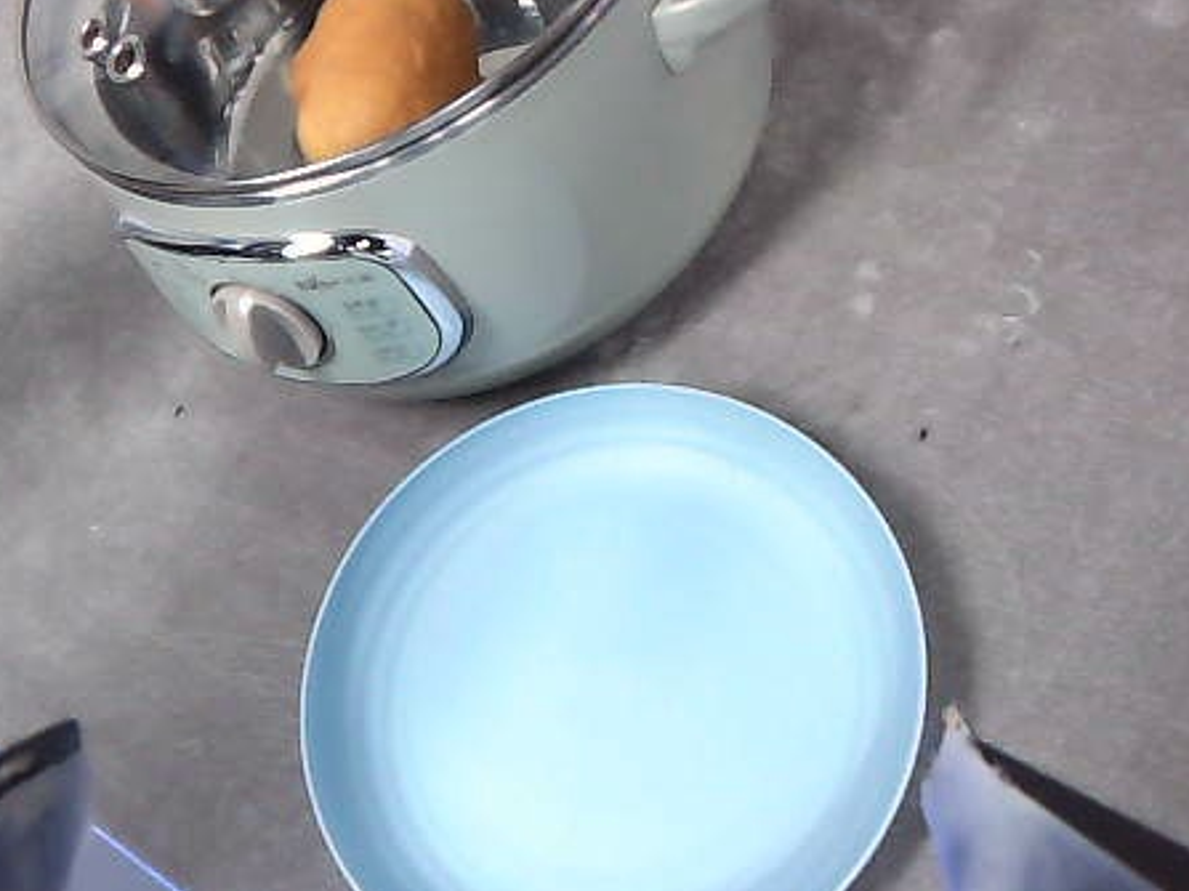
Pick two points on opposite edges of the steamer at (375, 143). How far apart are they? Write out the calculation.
Real size ≈ 23.2 cm
Endpoints: (62, 143), (756, 143)
Size in pixels = 756 - 62 = 694 px
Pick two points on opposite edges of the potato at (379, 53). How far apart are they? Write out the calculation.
Real size ≈ 7.0 cm
Endpoints: (290, 92), (473, 13)
Size in pixels = √((473 - 290)² + (92 - 13)²) = 199 px
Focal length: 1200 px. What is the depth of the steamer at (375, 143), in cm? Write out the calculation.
Distance = focal length · real size / size in pixels = 1200 · 23.2 / 694 = 40.1 cm
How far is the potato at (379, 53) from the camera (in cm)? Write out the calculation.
Distance = focal length · real size / size in pixels = 1200 · 7.0 / 199 = 42.2 cm
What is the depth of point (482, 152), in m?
0.34
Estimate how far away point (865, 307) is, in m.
0.42
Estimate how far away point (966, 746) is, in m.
0.13
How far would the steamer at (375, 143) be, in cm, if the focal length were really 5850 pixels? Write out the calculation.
Distance = focal length · real size / size in pixels = 5850 · 23.2 / 694 = 195.6 cm
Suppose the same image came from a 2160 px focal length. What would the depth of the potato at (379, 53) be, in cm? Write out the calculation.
Distance = focal length · real size / size in pixels = 2160 · 7.0 / 199 = 76.0 cm
